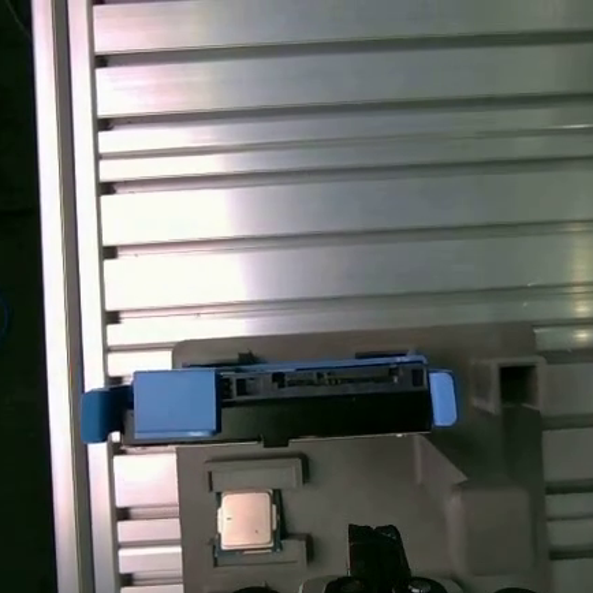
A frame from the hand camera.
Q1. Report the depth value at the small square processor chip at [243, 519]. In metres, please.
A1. The small square processor chip at [243, 519] appears at a camera distance of 0.309 metres.

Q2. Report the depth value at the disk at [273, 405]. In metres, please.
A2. The disk at [273, 405] appears at a camera distance of 0.173 metres.

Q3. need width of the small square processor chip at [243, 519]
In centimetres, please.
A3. A gripper closing on the small square processor chip at [243, 519] needs an opening of about 3.4 centimetres.

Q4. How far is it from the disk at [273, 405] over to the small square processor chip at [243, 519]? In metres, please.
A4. In the real scene, the disk at [273, 405] and the small square processor chip at [243, 519] are separated by 0.163 metres, point to point.

